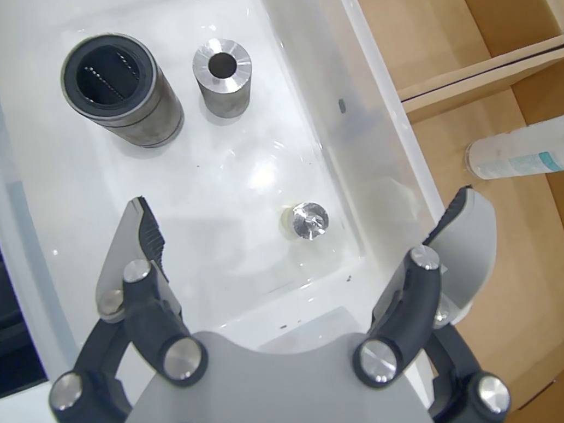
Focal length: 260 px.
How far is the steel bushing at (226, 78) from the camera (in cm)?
16.5
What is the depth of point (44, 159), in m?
0.193
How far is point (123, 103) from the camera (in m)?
0.140
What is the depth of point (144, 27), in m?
0.215
